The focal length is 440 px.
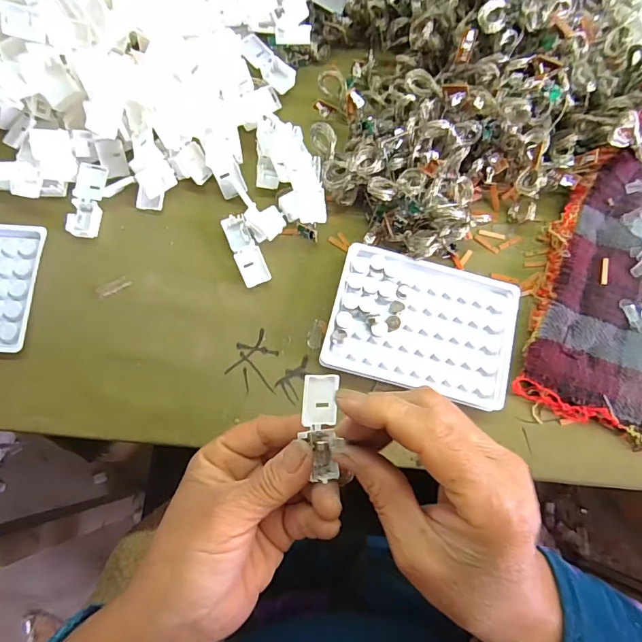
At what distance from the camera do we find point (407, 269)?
0.326 m

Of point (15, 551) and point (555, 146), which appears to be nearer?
point (555, 146)

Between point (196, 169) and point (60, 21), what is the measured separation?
5.05 inches

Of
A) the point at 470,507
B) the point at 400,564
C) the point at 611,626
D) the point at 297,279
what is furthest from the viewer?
the point at 297,279

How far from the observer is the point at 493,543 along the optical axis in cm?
17.2

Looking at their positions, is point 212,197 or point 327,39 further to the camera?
point 327,39

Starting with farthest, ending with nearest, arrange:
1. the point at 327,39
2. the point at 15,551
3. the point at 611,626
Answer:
the point at 15,551
the point at 327,39
the point at 611,626

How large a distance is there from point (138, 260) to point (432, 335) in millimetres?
224

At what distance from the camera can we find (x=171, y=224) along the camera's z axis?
1.107ft

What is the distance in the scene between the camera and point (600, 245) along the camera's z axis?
34.1cm

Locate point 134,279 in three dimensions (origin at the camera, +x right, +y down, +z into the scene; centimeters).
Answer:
(-13.7, -3.1, 32.3)

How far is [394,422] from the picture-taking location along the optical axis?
0.178m

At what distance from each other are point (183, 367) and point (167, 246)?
95mm

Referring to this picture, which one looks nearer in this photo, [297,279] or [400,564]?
[400,564]

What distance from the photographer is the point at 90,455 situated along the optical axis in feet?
2.794

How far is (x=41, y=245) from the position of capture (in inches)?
12.69

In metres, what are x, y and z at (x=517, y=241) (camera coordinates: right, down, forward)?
(0.158, -0.064, 0.354)

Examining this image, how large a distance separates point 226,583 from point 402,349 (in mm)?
179

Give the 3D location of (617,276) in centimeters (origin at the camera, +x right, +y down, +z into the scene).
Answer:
(22.4, -3.4, 33.3)

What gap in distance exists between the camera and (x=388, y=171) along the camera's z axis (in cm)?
32.7

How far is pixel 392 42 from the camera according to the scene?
382 millimetres

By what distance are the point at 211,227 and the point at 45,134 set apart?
13.0 centimetres

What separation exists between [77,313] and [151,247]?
7.0cm
